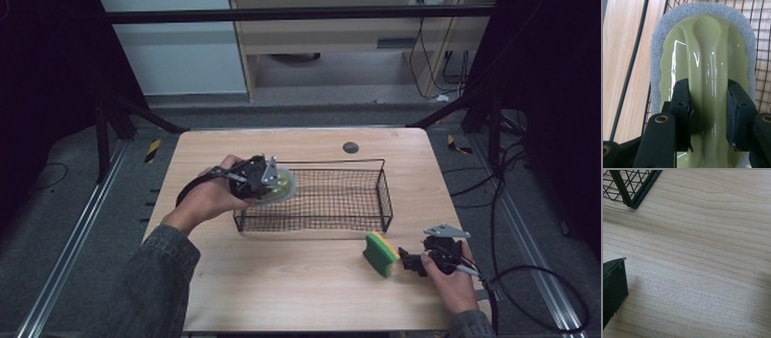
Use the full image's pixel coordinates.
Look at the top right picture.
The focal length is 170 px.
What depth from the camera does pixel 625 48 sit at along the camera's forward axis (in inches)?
13.02

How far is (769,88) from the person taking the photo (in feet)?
0.677

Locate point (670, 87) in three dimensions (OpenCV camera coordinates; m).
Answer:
(-0.011, 0.002, 0.115)

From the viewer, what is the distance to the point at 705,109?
3.52 inches

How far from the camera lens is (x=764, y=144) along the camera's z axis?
0.060 meters

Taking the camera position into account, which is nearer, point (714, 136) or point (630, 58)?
point (714, 136)

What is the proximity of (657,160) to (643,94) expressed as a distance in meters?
0.263

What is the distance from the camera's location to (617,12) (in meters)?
0.349

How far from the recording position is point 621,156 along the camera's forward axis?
0.199 feet

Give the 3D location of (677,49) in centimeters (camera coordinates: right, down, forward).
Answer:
(-0.6, -2.2, 10.3)

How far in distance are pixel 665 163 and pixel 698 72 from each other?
0.164 feet

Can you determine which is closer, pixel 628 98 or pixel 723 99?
pixel 723 99

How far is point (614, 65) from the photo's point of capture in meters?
0.343

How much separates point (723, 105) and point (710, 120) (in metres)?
0.010

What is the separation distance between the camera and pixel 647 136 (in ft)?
0.203

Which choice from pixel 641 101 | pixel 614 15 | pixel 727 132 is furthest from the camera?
pixel 614 15

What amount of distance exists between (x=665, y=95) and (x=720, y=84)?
0.047 m

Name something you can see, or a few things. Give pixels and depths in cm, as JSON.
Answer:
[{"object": "green scrubber", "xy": [705, 68], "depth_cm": 8.9}]
